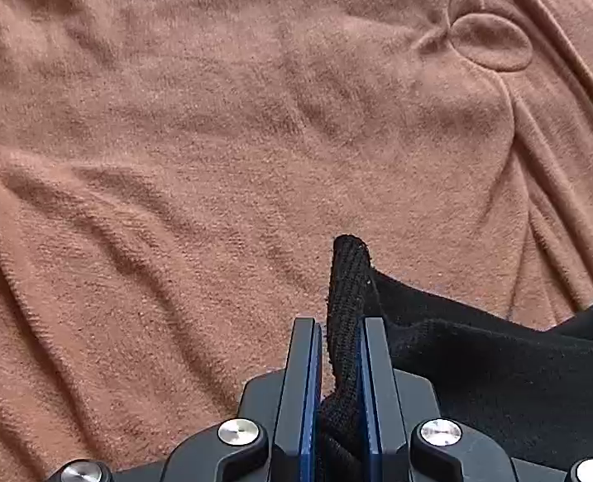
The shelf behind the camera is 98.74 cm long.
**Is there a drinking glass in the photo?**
No, there isn't.

**i need the depth for the spot at x=252, y=147
(in inches) Leave out the unit.**
9.3

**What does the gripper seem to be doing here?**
It seems to be grasping or about to grasp a piece of black fabric.

**How far is the wrinkled brown blanket at x=206, y=58 from where the picture was taken (inches)? Leave out the unit.**
10.1

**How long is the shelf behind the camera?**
The shelf behind the camera is 98.74 cm long.

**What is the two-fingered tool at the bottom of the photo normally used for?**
It is normally used for gripping and picking up objects.

